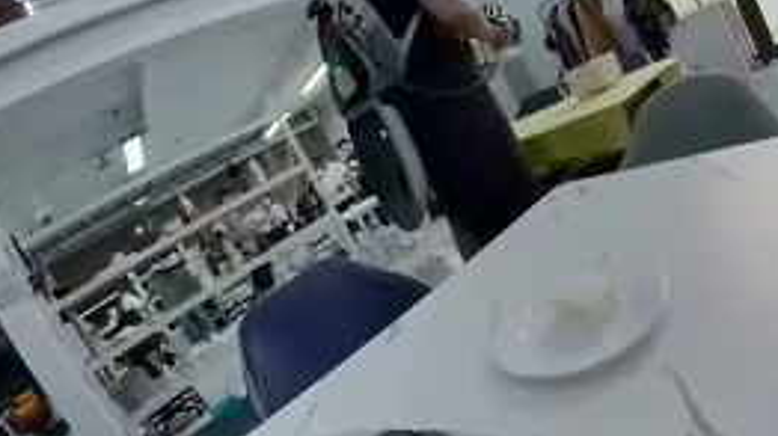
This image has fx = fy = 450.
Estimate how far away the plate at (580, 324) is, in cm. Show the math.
Physical size ≈ 14.8 cm
Opposite edges: (494, 361), (665, 286)
Size in the image = √((665 − 494)² + (361 − 286)²) = 187 px
Distance = focal length × physical size ÷ size in the image = 450 × 14.8 ÷ 187 = 35.6 cm
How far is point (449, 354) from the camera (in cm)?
40.6
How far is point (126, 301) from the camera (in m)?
2.713
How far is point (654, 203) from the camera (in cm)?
46.9
